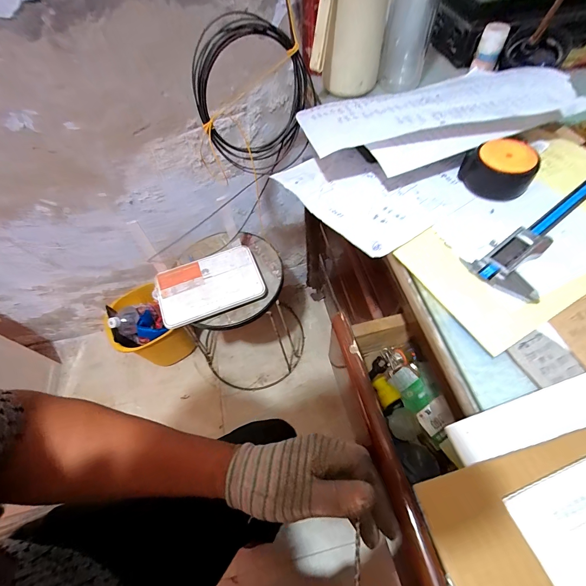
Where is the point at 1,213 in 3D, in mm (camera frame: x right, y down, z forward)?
(-637, -175, 678)

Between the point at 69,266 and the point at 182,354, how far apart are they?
42.5cm

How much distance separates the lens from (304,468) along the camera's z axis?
0.920 feet

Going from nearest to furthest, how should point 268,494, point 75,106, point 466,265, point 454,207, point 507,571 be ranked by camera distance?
1. point 507,571
2. point 268,494
3. point 466,265
4. point 454,207
5. point 75,106

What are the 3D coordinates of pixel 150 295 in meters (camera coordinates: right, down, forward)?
(-0.444, 0.009, 0.965)

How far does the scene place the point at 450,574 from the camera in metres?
0.187

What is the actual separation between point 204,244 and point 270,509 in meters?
0.660

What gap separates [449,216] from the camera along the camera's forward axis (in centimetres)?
33.7

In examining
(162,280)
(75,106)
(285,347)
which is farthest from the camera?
(285,347)

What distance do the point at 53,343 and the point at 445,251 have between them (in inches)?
51.13

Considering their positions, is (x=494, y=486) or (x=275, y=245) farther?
(x=275, y=245)

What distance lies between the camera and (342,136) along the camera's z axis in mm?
354

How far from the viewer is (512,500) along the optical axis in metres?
0.201

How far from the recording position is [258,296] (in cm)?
70.0

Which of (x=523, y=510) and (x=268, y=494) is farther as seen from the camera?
(x=268, y=494)

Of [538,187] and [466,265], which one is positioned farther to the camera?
[538,187]

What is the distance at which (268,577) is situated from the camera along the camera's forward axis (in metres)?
0.779

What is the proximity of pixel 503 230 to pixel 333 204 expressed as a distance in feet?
0.588

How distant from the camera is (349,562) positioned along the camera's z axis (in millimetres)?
774

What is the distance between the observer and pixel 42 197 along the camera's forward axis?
669 mm

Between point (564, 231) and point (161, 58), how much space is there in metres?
0.650

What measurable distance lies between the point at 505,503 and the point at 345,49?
0.537 meters

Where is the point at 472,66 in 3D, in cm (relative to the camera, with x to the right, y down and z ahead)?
(28.3, -35.8, 48.9)
